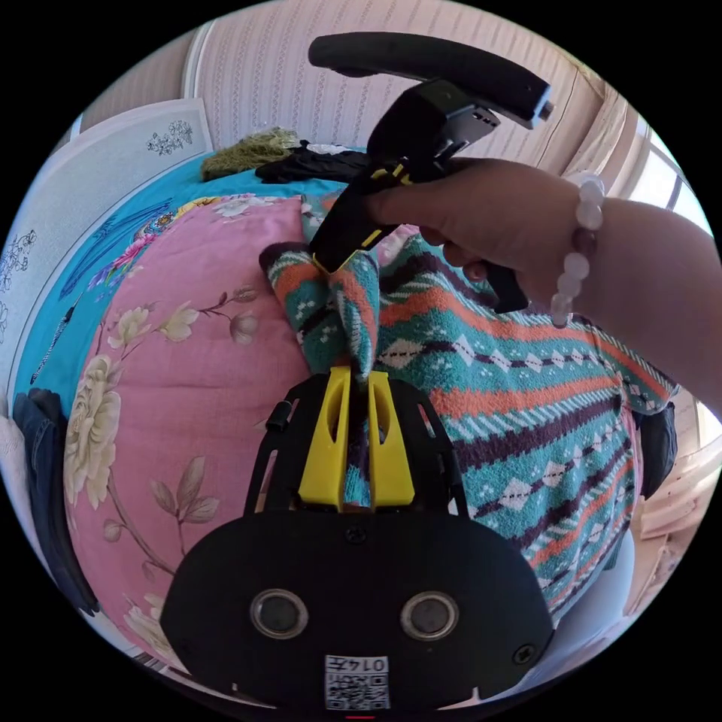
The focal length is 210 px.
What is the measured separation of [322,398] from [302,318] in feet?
0.33

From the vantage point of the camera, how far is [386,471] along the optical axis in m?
0.07

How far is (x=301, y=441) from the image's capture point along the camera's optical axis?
7.8 centimetres

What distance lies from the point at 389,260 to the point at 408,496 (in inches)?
11.55

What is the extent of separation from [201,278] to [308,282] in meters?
0.16

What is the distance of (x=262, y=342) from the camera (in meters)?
0.19

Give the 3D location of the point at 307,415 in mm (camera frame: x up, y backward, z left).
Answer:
(-20, -89, 24)

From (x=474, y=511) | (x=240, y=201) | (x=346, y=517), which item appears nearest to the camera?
(x=346, y=517)

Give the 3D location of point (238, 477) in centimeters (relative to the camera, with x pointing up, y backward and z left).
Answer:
(-8.0, -13.0, 9.2)

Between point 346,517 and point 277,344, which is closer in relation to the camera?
point 346,517

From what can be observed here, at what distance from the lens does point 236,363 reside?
173 mm

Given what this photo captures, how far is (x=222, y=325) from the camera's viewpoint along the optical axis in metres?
0.19

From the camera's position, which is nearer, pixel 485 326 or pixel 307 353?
pixel 307 353

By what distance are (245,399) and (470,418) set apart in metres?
0.19

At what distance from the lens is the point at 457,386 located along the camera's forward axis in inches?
6.78

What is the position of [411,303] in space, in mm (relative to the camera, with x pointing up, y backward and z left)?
(67, -205, -50)

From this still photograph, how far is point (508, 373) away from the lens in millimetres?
214

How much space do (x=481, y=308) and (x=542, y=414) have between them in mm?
157

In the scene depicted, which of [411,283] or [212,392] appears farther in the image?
[411,283]

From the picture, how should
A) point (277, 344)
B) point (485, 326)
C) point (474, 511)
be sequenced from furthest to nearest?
point (485, 326), point (277, 344), point (474, 511)

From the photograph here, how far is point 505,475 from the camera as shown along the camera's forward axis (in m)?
0.16

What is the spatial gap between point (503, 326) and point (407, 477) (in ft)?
0.91

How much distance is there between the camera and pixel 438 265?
0.687 feet
